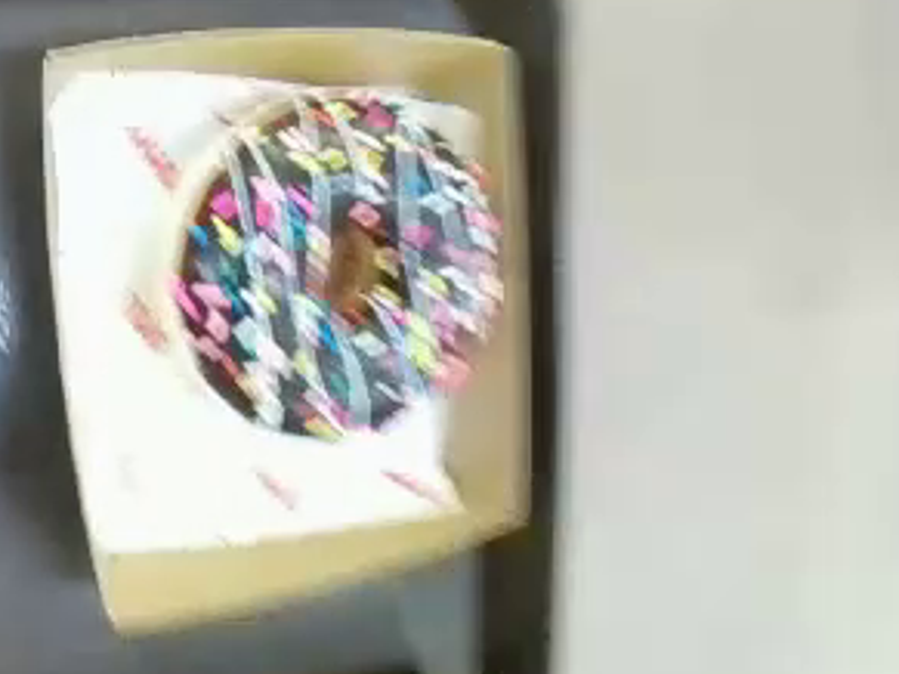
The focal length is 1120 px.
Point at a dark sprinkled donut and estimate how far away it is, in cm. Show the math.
Location: (338, 261)
Edge pixels: (288, 430), (398, 99)
Size in the image = √((398 − 288)² + (430 − 99)²) = 349 px
Physical size ≈ 9.2 cm
Distance = focal length × physical size / size in the image = 1120 × 9.2 / 349 = 29.5 cm
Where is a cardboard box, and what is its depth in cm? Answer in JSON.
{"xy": [174, 585], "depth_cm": 28.8}
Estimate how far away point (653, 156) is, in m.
0.39
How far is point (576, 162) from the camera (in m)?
0.37
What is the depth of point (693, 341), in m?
0.41
